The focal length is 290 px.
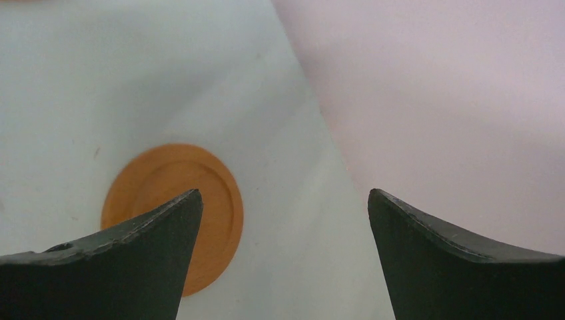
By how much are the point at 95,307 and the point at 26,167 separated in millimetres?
93

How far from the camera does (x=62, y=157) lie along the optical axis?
134 mm

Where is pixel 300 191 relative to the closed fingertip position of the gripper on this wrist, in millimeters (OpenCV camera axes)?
(15, 12, 125)

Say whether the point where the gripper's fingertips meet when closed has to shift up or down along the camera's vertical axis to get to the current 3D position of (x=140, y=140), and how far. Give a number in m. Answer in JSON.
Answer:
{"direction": "up", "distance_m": 0.029}

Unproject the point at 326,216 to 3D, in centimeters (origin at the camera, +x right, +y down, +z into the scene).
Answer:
(4.4, 5.9, 30.6)

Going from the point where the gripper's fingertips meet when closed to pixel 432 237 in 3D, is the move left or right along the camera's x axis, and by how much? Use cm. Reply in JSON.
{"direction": "right", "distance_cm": 4.4}

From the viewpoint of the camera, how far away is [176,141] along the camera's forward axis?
0.591 feet

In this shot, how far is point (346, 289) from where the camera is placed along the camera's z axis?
0.32m

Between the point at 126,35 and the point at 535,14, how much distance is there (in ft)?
0.90

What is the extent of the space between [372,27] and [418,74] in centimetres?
5.9

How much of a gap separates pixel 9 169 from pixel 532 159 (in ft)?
1.21

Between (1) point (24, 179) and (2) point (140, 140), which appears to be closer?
(1) point (24, 179)

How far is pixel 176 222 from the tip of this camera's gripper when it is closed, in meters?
0.06

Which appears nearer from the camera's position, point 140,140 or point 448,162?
point 140,140

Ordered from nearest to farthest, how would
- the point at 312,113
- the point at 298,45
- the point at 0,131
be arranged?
1. the point at 0,131
2. the point at 298,45
3. the point at 312,113

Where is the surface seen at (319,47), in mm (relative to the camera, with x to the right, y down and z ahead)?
(34, -113, 283)

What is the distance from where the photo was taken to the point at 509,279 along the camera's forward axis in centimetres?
5.5

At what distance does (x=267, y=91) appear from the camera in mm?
255

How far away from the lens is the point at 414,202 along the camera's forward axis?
345 millimetres

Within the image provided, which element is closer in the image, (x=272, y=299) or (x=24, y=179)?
(x=24, y=179)

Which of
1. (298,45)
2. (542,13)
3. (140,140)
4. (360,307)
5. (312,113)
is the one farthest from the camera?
(360,307)

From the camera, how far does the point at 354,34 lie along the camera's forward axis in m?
0.26

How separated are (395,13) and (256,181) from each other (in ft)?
0.60

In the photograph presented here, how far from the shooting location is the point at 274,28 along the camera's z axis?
0.27 meters

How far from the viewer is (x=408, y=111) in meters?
0.28

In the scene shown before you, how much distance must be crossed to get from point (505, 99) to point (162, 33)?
27.2cm

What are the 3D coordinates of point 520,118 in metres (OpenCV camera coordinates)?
(0.202, -0.037, 0.243)
